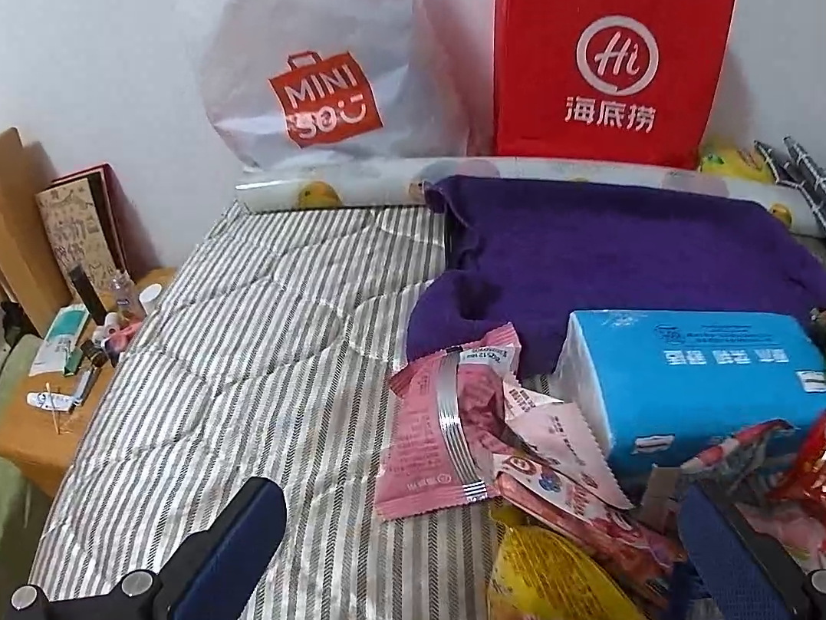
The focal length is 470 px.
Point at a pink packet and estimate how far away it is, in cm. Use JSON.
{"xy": [442, 429], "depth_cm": 19.5}
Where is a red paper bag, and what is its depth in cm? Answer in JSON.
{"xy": [610, 53], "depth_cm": 38.1}
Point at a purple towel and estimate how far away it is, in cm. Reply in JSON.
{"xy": [614, 260], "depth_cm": 37.5}
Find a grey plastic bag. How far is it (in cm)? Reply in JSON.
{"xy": [323, 45], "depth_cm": 32.5}
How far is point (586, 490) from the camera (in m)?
0.184
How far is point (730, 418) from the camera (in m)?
0.191
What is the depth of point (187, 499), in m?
0.205
